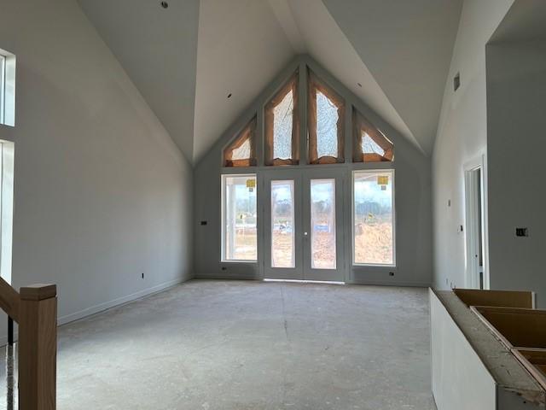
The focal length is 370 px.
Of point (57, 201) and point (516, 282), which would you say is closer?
point (516, 282)

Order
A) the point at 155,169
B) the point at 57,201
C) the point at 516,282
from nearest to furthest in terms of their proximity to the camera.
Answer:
the point at 516,282, the point at 57,201, the point at 155,169

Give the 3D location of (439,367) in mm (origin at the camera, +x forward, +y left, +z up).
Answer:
(2354, -1058, -1031)

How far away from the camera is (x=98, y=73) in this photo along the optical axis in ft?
16.6

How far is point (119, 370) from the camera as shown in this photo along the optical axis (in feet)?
10.3

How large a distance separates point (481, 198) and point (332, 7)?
2.85 metres

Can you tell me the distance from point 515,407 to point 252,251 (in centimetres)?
674

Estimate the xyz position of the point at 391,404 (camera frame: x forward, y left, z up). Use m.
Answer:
(2.54, -0.81, -1.36)

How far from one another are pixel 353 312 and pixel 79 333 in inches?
133

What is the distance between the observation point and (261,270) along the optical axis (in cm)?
761

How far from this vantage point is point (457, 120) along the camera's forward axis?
4613 millimetres

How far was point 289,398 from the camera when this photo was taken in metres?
2.63

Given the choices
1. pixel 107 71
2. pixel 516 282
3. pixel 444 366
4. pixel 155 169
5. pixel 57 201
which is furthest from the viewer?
pixel 155 169

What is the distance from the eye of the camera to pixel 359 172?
7.22 metres

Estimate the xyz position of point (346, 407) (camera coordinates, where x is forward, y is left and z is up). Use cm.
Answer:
(251, -50, -137)

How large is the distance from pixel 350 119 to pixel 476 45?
139 inches

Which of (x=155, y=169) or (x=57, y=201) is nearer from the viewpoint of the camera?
(x=57, y=201)

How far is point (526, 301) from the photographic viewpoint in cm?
232

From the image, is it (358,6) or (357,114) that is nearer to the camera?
(358,6)

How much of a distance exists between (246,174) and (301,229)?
164 centimetres

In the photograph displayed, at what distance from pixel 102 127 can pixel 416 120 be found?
15.7ft

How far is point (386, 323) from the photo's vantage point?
451 cm

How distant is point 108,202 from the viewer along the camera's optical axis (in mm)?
5254
